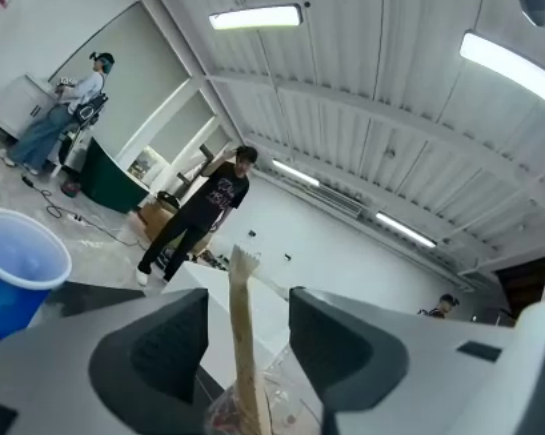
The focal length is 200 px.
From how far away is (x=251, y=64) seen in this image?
7.728ft

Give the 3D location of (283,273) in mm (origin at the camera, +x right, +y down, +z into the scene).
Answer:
(245, 1244, 4443)

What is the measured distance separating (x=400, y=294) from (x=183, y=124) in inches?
218.65

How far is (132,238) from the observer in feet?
6.850

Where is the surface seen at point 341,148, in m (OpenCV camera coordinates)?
(1.115, -1.077, 3.022)

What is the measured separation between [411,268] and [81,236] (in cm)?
544.1

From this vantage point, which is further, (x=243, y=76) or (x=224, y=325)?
(x=243, y=76)

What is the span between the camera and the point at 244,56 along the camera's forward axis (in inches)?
89.08

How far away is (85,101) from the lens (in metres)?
1.246

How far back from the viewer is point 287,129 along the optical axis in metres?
3.263

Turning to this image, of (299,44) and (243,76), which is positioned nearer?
(299,44)

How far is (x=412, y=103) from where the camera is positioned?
5.360 ft

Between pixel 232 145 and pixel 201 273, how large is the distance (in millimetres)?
3928

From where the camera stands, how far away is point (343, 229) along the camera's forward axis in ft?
14.818

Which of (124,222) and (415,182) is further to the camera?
(415,182)

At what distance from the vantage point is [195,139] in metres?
3.566

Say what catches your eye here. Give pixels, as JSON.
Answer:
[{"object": "wooden toothbrush", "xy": [241, 358]}]

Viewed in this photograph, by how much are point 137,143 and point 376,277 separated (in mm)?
5212
